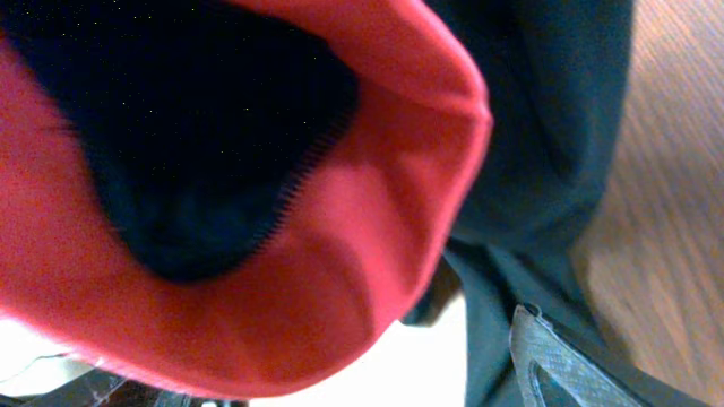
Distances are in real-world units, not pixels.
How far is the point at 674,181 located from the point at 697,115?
0.068m

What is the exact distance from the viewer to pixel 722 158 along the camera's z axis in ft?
1.006

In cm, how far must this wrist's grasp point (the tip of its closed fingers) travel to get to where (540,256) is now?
27.5

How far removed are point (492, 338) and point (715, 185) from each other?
0.223 meters

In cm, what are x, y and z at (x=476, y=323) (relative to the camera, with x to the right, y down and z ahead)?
(10.4, 10.8, 32.3)

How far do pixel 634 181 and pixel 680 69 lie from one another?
0.408ft

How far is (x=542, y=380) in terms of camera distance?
85 mm

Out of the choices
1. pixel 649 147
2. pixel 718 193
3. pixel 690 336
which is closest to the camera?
pixel 690 336

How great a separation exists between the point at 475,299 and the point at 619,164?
0.181m

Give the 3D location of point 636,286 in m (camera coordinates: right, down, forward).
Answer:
(0.226, 0.069, 0.295)

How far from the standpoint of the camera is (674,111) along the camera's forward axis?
1.092 feet

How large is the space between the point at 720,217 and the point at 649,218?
0.046 m

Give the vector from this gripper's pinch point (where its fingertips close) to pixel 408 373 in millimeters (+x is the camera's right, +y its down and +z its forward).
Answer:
(46, 121, 237)

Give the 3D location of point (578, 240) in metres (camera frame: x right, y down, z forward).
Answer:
(0.194, 0.034, 0.321)

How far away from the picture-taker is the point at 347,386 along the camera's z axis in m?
0.347

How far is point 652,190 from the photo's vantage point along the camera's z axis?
31.6cm

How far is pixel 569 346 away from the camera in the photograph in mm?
75

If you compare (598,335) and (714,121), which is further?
(714,121)

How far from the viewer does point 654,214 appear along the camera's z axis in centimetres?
30.9

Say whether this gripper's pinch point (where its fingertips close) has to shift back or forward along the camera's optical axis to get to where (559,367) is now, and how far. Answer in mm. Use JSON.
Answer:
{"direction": "back", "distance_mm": 19}

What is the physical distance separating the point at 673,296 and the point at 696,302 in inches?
0.53

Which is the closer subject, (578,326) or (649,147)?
(578,326)

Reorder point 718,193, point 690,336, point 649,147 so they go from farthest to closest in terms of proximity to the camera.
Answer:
1. point 649,147
2. point 718,193
3. point 690,336

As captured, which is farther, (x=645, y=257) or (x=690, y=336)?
(x=645, y=257)

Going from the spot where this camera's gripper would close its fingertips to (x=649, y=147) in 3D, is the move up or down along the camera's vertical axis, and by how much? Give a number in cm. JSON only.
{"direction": "up", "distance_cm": 8.4}

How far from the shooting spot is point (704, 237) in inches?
11.47

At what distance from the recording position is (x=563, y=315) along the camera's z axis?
304 millimetres
